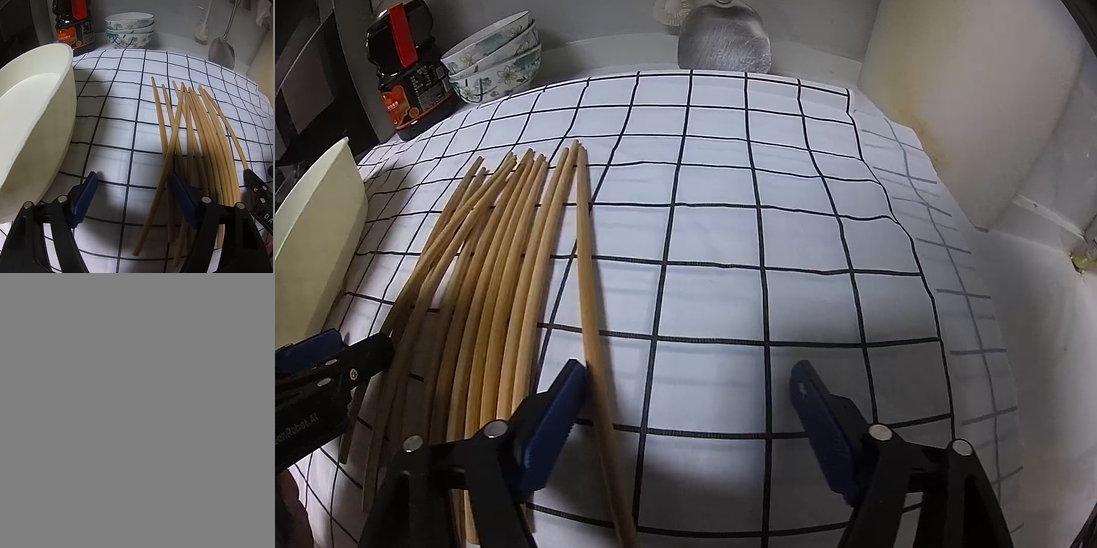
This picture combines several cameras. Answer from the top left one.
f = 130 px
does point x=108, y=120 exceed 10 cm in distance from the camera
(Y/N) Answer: Y
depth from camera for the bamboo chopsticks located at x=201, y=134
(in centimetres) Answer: It's roughly 15.5 cm from the lens.
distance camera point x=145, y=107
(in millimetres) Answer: Roughly 174 mm from the viewpoint.
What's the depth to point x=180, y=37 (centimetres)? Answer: It's about 29.2 cm away.
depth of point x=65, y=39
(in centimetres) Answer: About 21.0 cm.
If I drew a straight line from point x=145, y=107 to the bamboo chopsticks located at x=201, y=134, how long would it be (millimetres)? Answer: Straight line: 85 mm.
